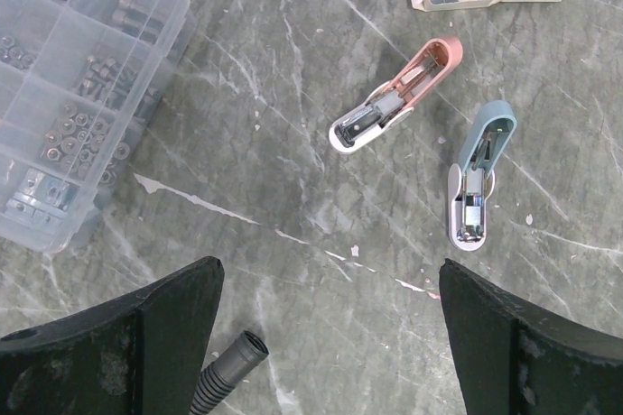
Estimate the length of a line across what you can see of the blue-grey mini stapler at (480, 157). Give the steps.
Real size ~ 11.0 cm
Endpoints: (456, 246), (496, 101)
Size in the image = sqrt((496 - 456)**2 + (246 - 101)**2) = 150 px
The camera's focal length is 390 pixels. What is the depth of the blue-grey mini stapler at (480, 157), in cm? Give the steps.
Depth = focal length * real size / size in the image = 390 * 11.0 / 150 = 28.6 cm
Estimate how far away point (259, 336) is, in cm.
29.0
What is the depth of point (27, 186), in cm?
25.1
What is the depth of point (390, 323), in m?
0.298
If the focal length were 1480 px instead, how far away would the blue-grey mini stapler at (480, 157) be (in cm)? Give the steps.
Depth = focal length * real size / size in the image = 1480 * 11.0 / 150 = 108.5 cm
